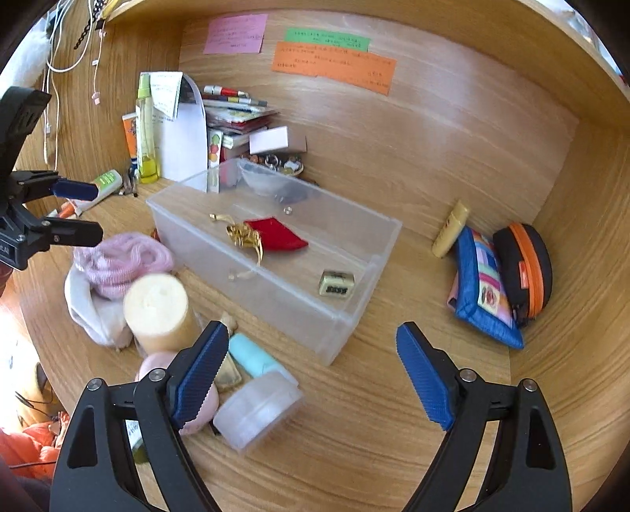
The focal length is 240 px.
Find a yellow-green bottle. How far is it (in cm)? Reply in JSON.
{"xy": [146, 134], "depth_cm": 31.8}
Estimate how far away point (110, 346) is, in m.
0.154
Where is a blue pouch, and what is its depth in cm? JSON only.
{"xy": [484, 288], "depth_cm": 24.0}
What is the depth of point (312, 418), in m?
0.174
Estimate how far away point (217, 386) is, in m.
0.175
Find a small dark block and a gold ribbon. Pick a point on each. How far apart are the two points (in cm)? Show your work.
Small dark block: at (336, 284), depth ≈ 25.6 cm
Gold ribbon: at (244, 234), depth ≈ 27.7 cm
Gap in the image plane ≈ 11.8 cm
Depth gap = 27.7 − 25.6 = 2.1 cm
Total distance = √(gap in the image plane² + depth gap²) = √(11.8² + 2.1²) = 12.0 cm
